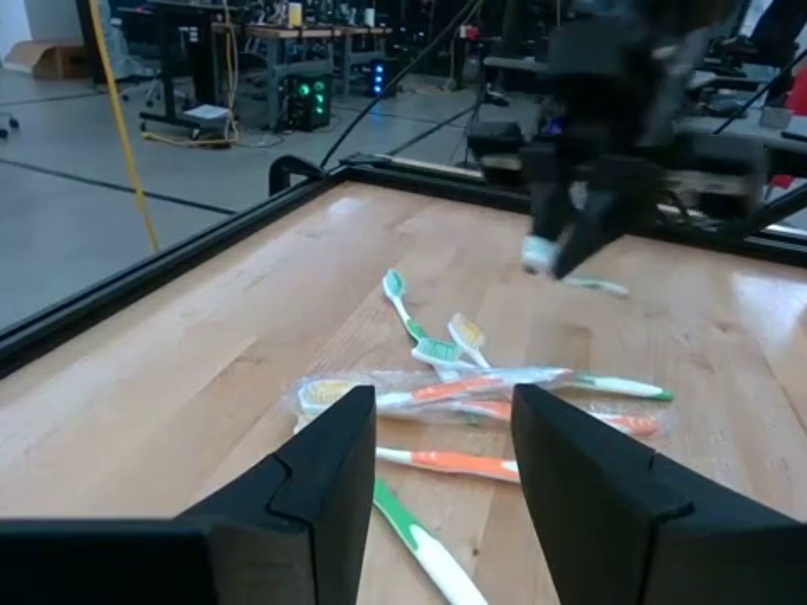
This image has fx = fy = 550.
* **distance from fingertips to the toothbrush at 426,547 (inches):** 6.5
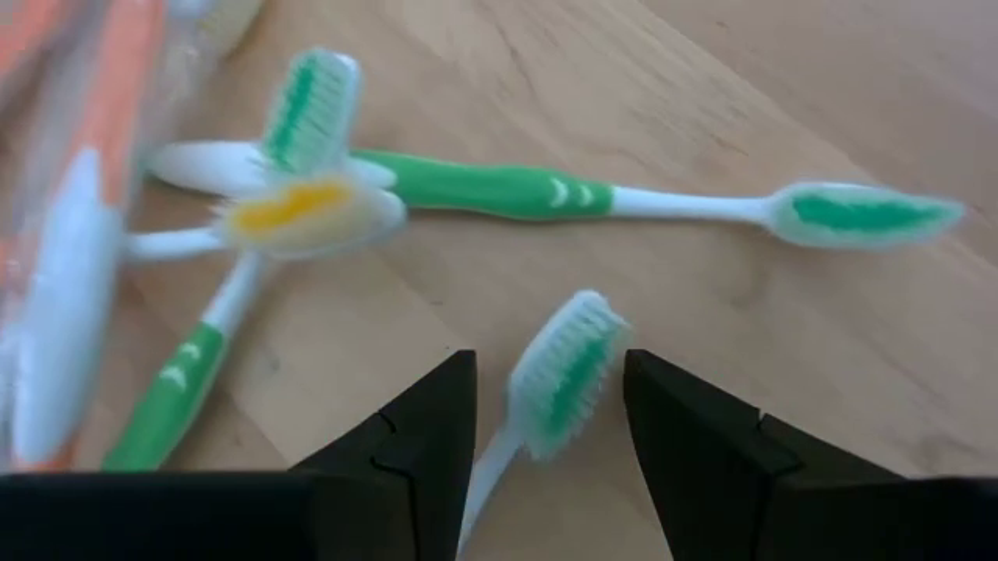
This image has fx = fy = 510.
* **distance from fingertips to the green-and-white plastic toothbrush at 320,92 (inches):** 3.0
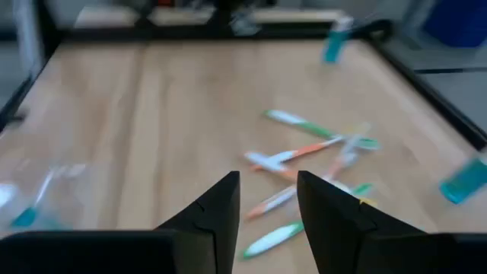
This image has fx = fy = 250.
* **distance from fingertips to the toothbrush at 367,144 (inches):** 12.2
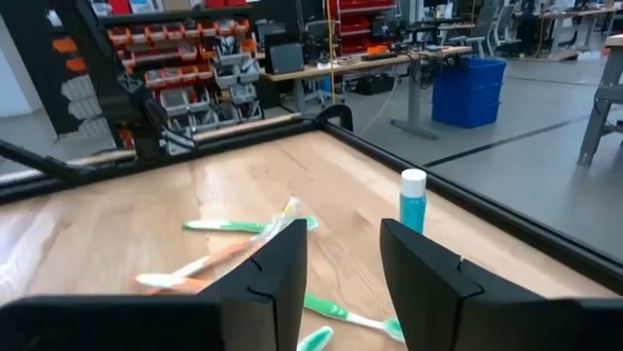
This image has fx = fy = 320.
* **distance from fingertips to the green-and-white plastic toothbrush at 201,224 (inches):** 13.5
